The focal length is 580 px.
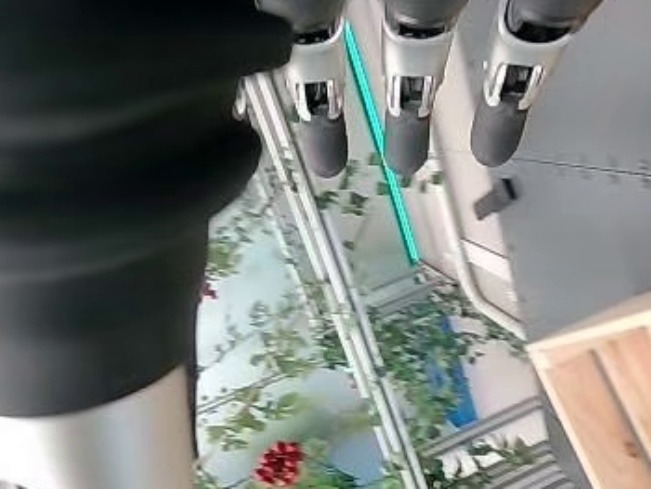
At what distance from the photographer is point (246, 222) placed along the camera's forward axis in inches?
44.83

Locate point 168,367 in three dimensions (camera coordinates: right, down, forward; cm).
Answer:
(-1.9, 1.5, 7.1)

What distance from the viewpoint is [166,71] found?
2.26 inches

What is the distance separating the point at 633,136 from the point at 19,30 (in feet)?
1.996

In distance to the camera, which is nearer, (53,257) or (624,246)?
(53,257)

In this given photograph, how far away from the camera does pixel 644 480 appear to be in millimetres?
553

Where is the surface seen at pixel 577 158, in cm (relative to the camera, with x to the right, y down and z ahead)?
(28.0, -9.3, 66.7)

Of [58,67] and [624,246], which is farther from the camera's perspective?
[624,246]

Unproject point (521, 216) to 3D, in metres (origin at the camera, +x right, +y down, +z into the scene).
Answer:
(0.281, -0.038, 0.846)

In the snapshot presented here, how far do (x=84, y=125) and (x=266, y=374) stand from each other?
1.148m

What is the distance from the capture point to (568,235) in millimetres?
732

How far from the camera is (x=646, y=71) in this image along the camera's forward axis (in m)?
0.526

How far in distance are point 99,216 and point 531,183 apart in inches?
31.04

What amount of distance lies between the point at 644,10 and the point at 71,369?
570 millimetres

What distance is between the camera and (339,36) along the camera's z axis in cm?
15.5

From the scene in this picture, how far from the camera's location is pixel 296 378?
3.849 ft

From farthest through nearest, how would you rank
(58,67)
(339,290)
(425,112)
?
(339,290) → (425,112) → (58,67)

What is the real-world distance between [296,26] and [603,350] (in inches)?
22.14

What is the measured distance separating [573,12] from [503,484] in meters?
1.374

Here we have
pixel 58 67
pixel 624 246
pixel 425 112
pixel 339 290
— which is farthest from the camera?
pixel 339 290

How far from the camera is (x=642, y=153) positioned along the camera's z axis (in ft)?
1.831

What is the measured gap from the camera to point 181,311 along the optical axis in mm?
70

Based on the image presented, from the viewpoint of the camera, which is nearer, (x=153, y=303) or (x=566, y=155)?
(x=153, y=303)
